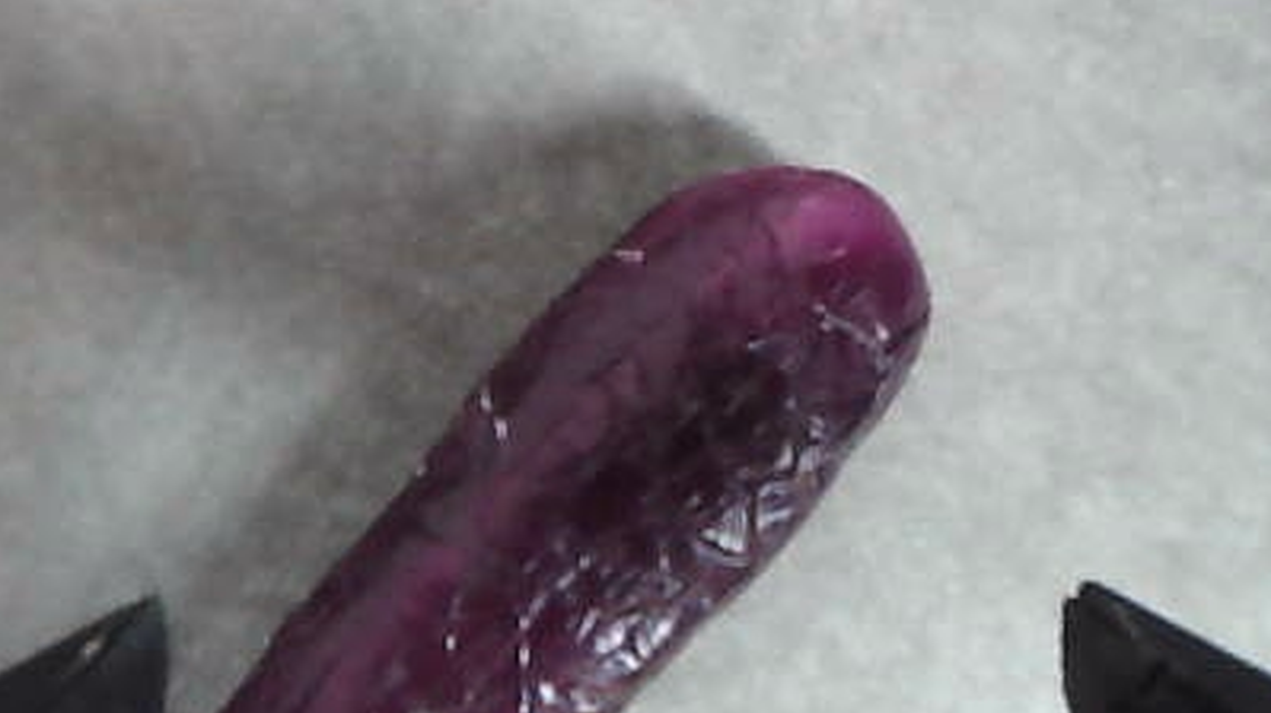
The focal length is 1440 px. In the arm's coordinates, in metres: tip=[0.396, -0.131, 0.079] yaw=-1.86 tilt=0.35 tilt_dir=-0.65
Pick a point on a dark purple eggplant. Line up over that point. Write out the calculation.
Dark purple eggplant: pixel (676, 409)
Where the gripper would land: (582, 570)
Offset right in the picture: about 0.011 m
Offset up in the picture: about 0.018 m
Picture right, in the arm's axes = (cos(yaw), sin(yaw)) = (cos(-1.86), sin(-1.86)) = (-0.285, -0.958)
Picture up, in the arm's axes = (-sin(yaw), cos(yaw)) = (0.958, -0.285)
Move = offset right * picture right + offset up * picture up = 0.011 * (-0.285, -0.958) + 0.018 * (0.958, -0.285) = (0.014, -0.016) m
Target = tip + move = (0.396, -0.131) + (0.014, -0.016) = (0.410, -0.147) m
Distance to move = sqrt(0.014^2 + (-0.016)^2) = 0.021 m
Already lined up (within 0.02 m)? 0.021 >= 0.02, so no
